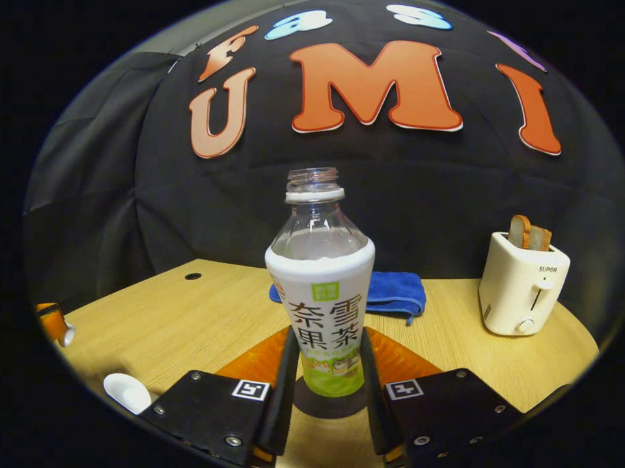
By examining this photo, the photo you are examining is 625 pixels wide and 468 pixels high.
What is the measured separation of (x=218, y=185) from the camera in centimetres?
50.4

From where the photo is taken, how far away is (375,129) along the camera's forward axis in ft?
1.04

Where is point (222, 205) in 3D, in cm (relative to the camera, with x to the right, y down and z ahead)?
(-24.3, -8.9, 51.9)

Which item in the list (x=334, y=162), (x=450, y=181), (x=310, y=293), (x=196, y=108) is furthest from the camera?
(x=196, y=108)

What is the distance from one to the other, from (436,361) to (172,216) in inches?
30.45

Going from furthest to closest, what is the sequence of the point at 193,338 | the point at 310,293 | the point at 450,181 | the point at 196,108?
the point at 196,108 → the point at 450,181 → the point at 193,338 → the point at 310,293

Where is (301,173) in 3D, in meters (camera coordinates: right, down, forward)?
(-0.005, -0.030, 0.089)

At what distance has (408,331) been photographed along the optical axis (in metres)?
0.25

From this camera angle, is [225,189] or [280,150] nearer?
[280,150]

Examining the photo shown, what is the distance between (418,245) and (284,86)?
0.48m

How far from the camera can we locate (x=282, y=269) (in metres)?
0.09

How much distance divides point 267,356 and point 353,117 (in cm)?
40.6

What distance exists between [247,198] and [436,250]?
43.9 cm

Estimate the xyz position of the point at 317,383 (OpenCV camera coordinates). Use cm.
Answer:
(0.1, 13.0, 12.1)

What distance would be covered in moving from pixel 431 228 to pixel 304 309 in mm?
346

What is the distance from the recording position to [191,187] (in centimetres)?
53.0

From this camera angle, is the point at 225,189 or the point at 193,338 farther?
the point at 225,189

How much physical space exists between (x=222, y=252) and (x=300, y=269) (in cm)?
56.6

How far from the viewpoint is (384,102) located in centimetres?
28.8

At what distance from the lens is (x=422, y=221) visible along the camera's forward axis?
0.35 metres

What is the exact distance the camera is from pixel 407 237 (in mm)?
370

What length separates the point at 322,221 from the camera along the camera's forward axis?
0.09 metres
